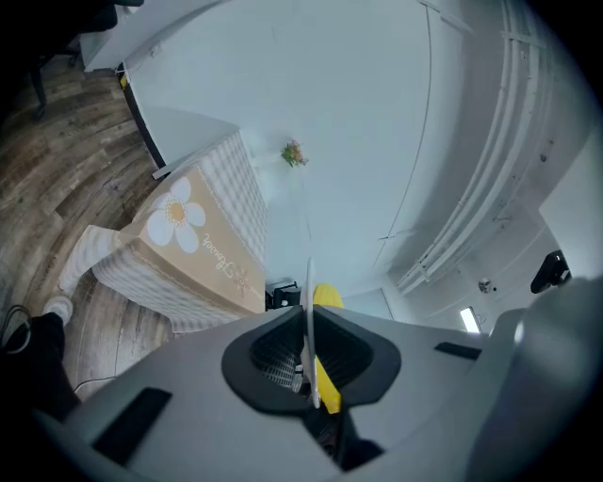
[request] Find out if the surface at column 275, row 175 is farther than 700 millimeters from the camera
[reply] Yep
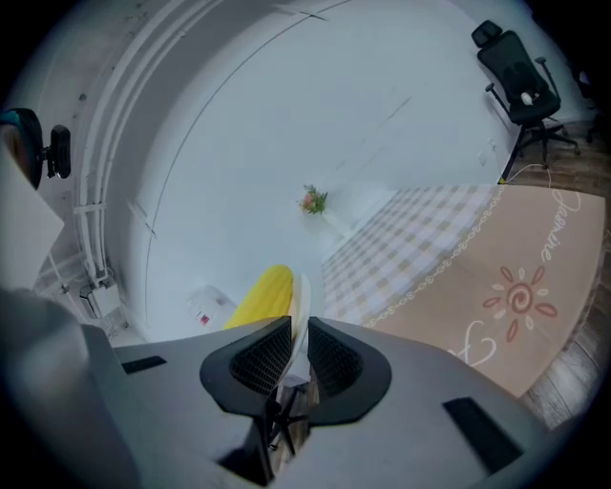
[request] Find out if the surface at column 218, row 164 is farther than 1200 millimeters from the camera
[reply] Nope
